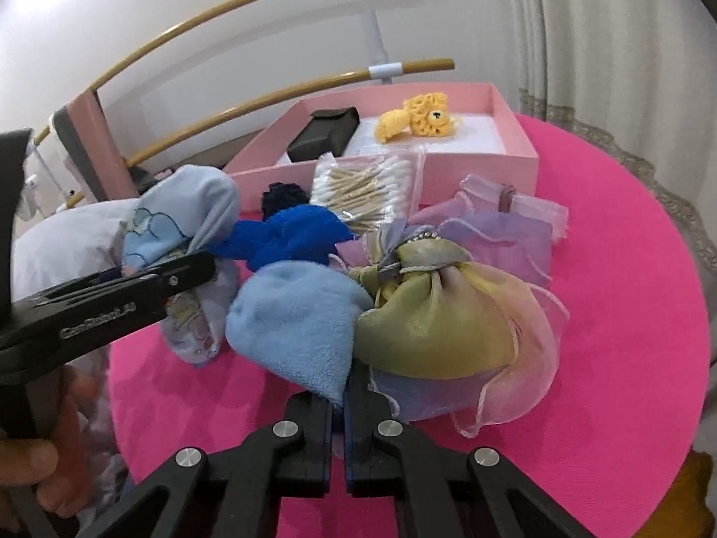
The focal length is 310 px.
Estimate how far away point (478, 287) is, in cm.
10.8
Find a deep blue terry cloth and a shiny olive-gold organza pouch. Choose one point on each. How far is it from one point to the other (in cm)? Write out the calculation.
Deep blue terry cloth: at (288, 239), depth ≈ 17.5 cm
Shiny olive-gold organza pouch: at (428, 322), depth ≈ 10.2 cm
Difference across the image ≈ 7.1 cm
Depth difference = 17.5 − 10.2 = 7.3 cm
Distance = √(difference across the image² + depth difference²) = √(7.1² + 7.3²) = 10.2 cm
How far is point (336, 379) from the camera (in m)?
0.094
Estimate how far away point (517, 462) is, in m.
0.109
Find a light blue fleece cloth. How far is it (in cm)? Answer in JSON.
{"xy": [293, 327], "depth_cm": 10.3}
